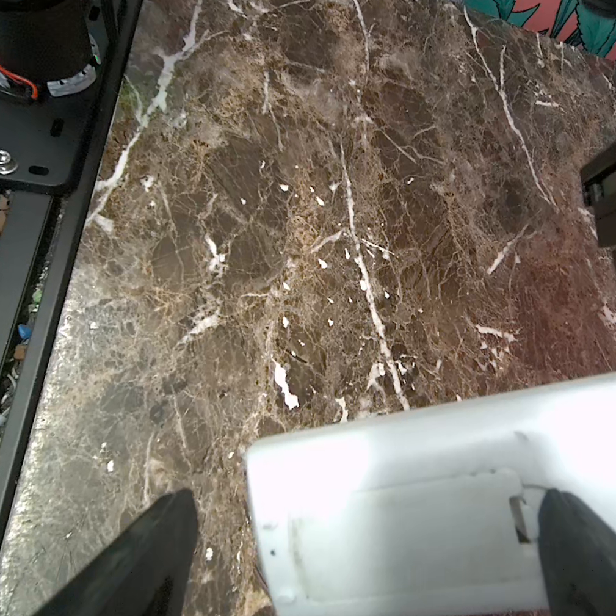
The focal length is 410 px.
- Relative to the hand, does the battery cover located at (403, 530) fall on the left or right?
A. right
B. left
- A.
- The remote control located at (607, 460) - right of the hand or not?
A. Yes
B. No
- A.
